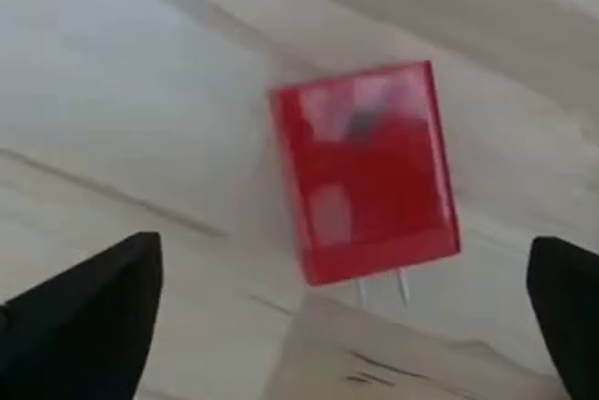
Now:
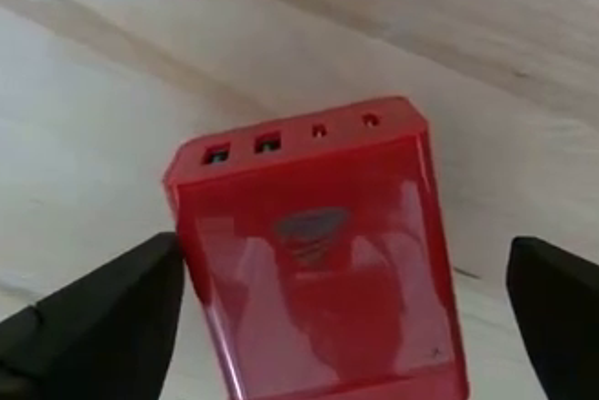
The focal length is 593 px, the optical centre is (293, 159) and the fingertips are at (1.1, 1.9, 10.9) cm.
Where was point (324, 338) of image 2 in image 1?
[369, 200]
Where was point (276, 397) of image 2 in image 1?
[332, 246]
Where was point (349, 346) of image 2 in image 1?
[385, 206]
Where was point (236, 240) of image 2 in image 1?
[311, 128]
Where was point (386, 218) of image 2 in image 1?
[408, 107]
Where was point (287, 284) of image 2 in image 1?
[349, 160]
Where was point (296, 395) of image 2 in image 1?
[345, 244]
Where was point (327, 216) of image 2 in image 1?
[371, 108]
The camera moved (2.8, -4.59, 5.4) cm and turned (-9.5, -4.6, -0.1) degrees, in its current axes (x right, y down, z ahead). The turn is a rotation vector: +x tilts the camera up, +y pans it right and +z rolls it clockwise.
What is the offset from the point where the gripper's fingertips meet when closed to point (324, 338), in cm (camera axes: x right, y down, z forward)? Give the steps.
Same point in image 1: (369, 200)
Lens distortion: small
Without the rotation = (369, 200) rotated by (9.5, 4.6, 0.1) degrees = (418, 101)
Parallax in y = 101 - 338 = -237 px
Pixels from centre = 101 - 159 = -58 px
Depth = (focal length * move down - pixels from centre * move ahead) / parallax = (593 * (-4.59) - (-58) * 5.4) / (-237) = (-2721.87 - (-313.2)) / (-237) = -2408.67 / (-237) = 10.2 cm
Right of the camera = (x - centre x) * depth / focal length = (324 - 293) * 10.2 / 593 = 0.5 cm
Down from the camera = (y - centre y) * depth / focal length = (338 - 159) * 10.2 / 593 = 3.1 cm
Offset = (right, down, depth) - fingertips = (0.5, 3.1, 10.2) - (1.1, 1.9, 10.9) = (-0.6, 1.2, -0.7) cm
Is that point where the fingertips would close? yes
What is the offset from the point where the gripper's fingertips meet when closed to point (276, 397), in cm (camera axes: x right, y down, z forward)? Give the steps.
Same point in image 1: (332, 246)
Lens distortion: small
Without the rotation = (332, 246) rotated by (9.5, 4.6, 0.1) degrees = (380, 147)
Parallax in y = 147 - 397 = -250 px
Pixels from centre = 147 - 159 = -12 px
Depth = (focal length * move down - pixels from centre * move ahead) / parallax = (593 * (-4.59) - (-12) * 5.4) / (-250) = (-2721.87 - (-64.8)) / (-250) = -2657.07 / (-250) = 10.6 cm
Right of the camera = (x - centre x) * depth / focal length = (276 - 293) * 10.6 / 593 = -0.3 cm
Down from the camera = (y - centre y) * depth / focal length = (397 - 159) * 10.6 / 593 = 4.3 cm
Offset = (right, down, depth) - fingertips = (-0.3, 4.3, 10.6) - (1.1, 1.9, 10.9) = (-1.4, 2.4, -0.3) cm
Is that point where the fingertips would close? no
